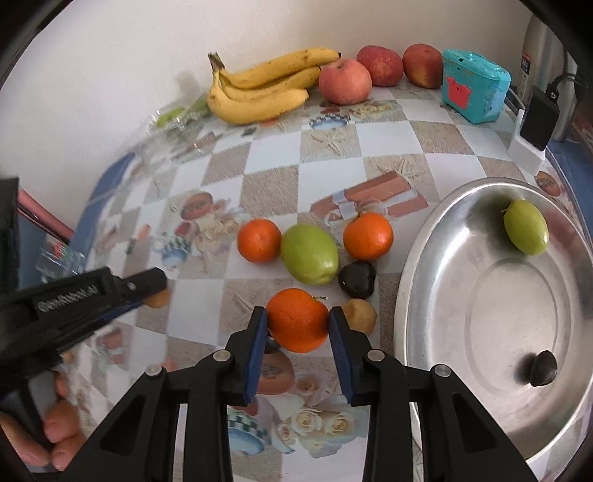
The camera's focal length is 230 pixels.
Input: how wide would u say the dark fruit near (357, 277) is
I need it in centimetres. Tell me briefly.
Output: Looks like 2.5 cm.
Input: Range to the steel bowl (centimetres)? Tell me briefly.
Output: Roughly 12.6 cm.
